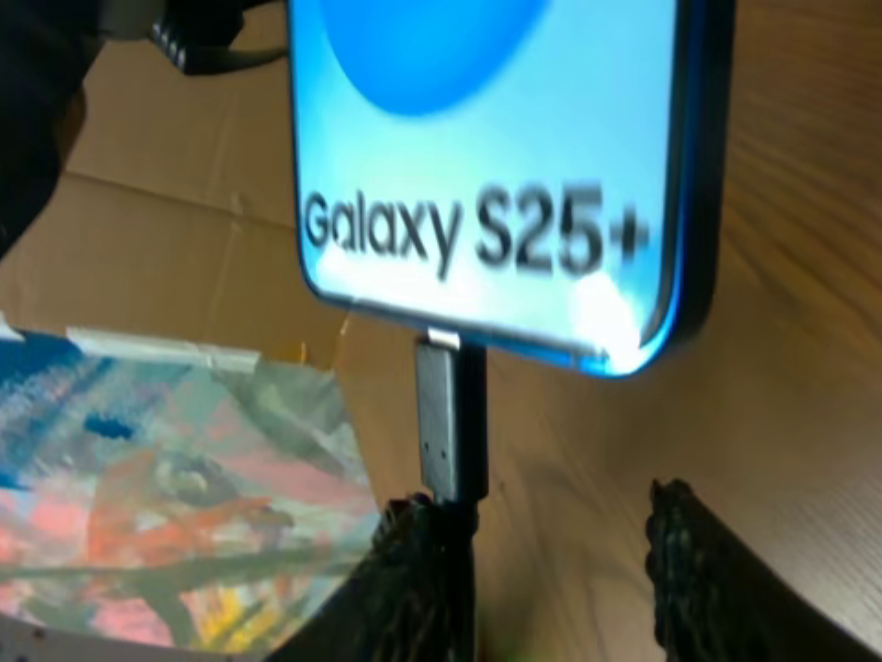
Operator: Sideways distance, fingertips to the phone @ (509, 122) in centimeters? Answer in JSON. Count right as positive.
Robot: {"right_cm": -0.2}
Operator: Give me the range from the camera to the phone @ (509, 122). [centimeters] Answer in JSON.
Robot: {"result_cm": 6.4}
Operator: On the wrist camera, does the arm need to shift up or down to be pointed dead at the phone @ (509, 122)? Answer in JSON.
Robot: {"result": "up"}
